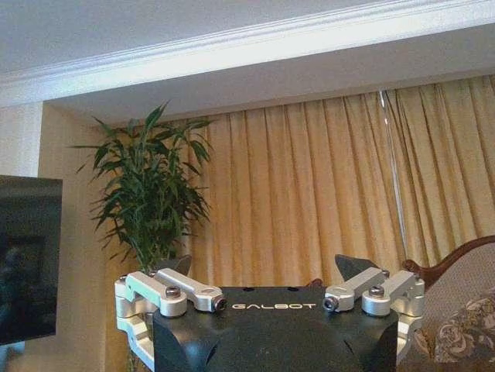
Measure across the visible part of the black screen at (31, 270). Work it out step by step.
True size: about 93.6 cm
Endpoints: (31, 177), (31, 339)
Size in the image = 339 - 177 = 162 px
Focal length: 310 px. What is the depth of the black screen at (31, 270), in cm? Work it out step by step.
Distance from the camera = focal length * true size / size in the image = 310 * 93.6 / 162 = 179.1 cm
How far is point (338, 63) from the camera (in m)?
2.018
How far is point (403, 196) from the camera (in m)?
2.379
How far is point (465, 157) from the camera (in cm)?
239.6
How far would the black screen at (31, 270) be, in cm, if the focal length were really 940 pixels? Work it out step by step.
Distance from the camera = focal length * true size / size in the image = 940 * 93.6 / 162 = 543.1 cm
